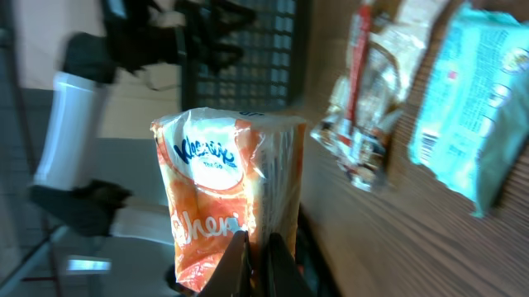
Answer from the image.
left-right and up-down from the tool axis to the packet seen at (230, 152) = left by 11 millimetres, up by 32 millimetres
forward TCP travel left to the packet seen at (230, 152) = 10 millimetres
